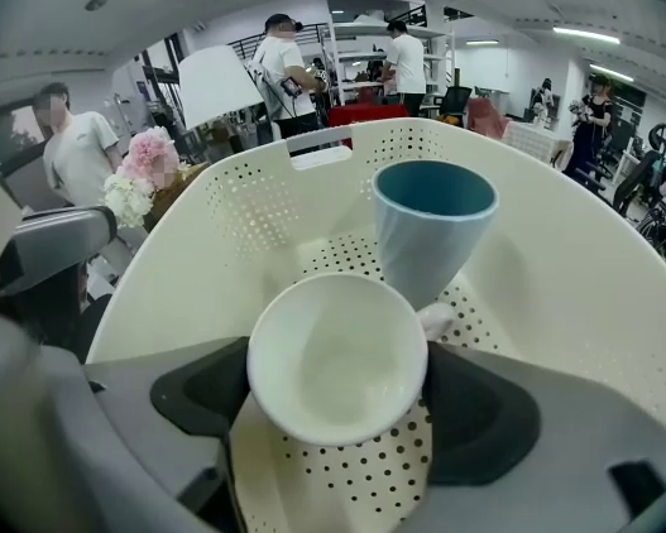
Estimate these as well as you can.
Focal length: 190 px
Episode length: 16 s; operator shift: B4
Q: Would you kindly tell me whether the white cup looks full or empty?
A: It looks empty
Q: I'd like the distance from the camera to the blue cup @ [435, 225]. Give it in centimeters.
A: About 8.5 centimetres.
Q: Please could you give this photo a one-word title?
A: Cups
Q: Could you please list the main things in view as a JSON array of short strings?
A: ["white cup", "blue cup", "perforated basket", "gripper jaws", "lamp shade", "pink and white flowers", "people", "shelves", "ceiling lights"]
Q: Does the surface at [234, 401] fall at a range of less than 3 centimetres from the camera?
A: no
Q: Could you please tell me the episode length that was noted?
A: The noted episode length is 16 s.
Q: what depth is the surface at [368, 334] at
Give it in centimeters.
A: 8.7 centimetres.
